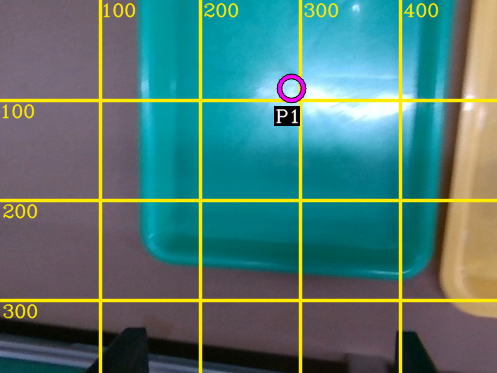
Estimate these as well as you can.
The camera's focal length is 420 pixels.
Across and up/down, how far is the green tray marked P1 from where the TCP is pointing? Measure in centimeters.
0.3 centimetres right / 12.1 centimetres up.
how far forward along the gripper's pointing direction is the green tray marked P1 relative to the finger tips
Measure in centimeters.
21.5 centimetres.
